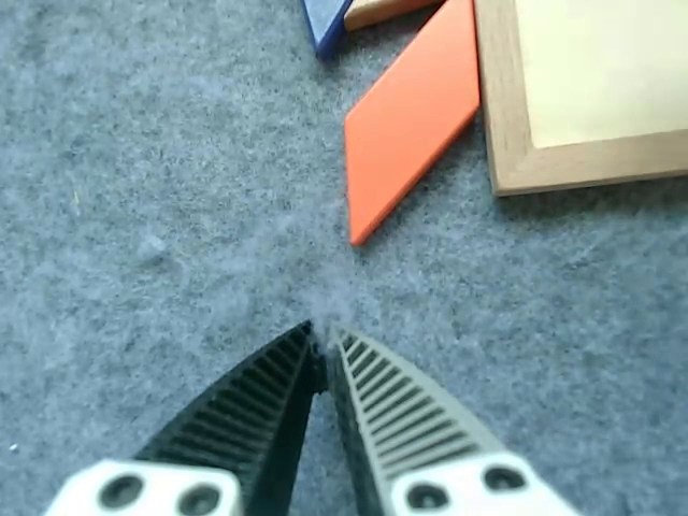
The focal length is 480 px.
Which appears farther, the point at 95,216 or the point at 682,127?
the point at 95,216

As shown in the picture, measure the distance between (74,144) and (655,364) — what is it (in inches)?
6.89

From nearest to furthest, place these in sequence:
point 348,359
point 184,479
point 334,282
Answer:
point 184,479 < point 348,359 < point 334,282

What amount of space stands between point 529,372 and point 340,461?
5.6cm

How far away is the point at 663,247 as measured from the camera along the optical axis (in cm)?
12.5

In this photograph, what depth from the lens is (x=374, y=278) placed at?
13.5 centimetres

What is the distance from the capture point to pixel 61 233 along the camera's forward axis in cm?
14.8

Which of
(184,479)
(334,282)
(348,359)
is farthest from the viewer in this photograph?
(334,282)

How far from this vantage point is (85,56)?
151 millimetres

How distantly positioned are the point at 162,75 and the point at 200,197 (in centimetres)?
3.9

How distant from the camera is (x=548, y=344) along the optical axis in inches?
5.01

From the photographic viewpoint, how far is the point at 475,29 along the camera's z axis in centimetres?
12.7

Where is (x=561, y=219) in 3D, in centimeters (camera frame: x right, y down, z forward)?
(5.7, -1.0, 12.9)

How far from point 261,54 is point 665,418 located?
0.147 meters

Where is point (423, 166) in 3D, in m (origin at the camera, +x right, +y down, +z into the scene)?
(0.020, -0.024, 0.125)

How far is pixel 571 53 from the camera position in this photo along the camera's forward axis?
12.8cm

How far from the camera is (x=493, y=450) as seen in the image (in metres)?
0.079

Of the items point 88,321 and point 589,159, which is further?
point 88,321

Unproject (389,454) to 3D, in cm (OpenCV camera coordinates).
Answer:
(0.8, 3.3, 8.2)

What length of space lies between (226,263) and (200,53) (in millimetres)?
64

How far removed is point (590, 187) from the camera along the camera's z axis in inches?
5.05

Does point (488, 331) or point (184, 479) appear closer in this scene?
point (184, 479)

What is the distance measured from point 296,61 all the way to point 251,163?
0.107ft
